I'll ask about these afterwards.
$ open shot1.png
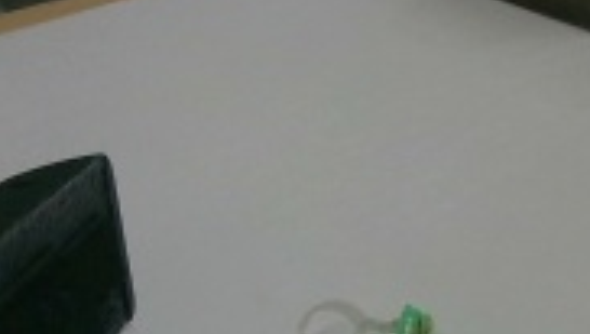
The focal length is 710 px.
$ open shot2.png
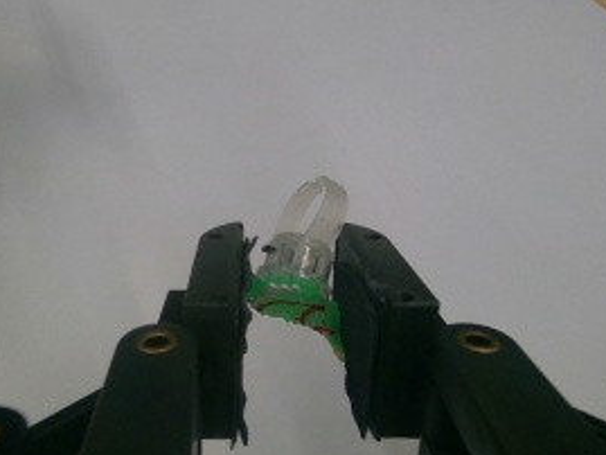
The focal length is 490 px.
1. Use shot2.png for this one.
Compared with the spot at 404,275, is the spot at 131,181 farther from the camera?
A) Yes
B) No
A
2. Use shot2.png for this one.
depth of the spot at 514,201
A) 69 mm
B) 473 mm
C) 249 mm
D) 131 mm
C
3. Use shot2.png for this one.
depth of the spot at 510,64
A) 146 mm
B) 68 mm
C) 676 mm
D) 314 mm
D
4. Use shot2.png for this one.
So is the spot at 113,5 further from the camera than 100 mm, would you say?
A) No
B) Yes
B
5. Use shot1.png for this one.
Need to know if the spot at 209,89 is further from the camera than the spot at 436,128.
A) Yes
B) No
A
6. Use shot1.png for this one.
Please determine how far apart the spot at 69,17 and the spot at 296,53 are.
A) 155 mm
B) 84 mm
A
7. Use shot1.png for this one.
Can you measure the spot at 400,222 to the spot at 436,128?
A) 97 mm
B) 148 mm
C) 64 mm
C
